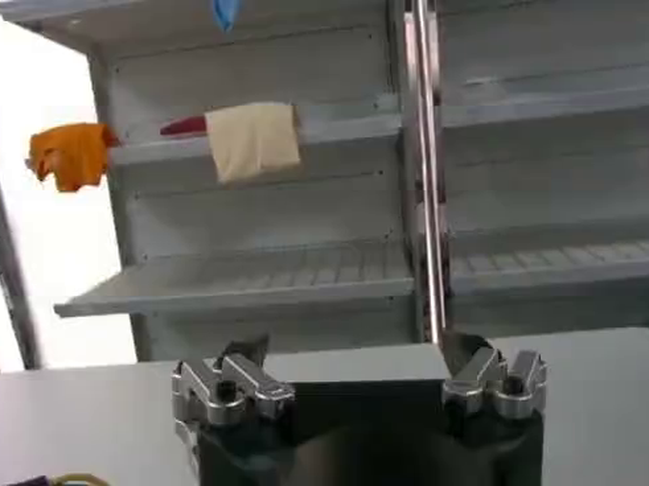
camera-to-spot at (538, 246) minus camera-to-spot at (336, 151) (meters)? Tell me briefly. -0.20 metres.
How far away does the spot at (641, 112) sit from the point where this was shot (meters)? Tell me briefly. Around 1.21 metres.
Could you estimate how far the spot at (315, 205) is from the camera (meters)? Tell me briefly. 1.38 metres, roughly.
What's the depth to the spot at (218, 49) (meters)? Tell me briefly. 1.33 metres from the camera.
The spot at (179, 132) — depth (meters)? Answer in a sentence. I'd say 1.13 metres.
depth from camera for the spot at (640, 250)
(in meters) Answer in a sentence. It's 1.01 metres away.
